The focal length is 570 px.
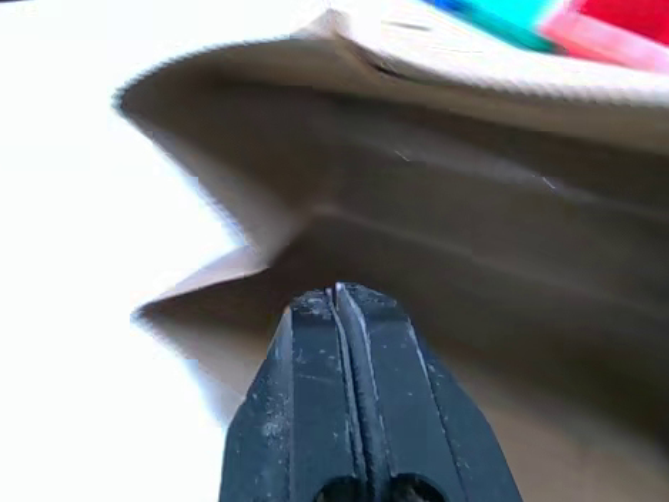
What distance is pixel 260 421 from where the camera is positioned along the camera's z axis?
0.215 ft

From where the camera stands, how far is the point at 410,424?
0.064 m

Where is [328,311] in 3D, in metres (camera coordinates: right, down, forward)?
(-0.001, 0.009, 0.083)

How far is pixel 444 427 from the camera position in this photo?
65mm

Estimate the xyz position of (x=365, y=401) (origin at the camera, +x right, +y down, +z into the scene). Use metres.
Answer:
(0.004, 0.018, 0.067)

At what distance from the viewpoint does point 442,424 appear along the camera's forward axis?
0.215 ft

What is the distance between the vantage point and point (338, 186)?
21.5 centimetres

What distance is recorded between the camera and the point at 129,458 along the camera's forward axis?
177 mm

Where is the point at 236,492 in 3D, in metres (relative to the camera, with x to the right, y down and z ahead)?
(-0.010, 0.025, 0.058)

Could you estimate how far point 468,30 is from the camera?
48.7cm

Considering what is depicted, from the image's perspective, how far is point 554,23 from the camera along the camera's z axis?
419mm

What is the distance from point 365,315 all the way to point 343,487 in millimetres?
25

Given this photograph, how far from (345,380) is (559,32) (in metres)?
0.420

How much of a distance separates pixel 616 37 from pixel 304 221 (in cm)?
29.6

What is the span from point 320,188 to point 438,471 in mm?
161

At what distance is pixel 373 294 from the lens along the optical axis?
87mm
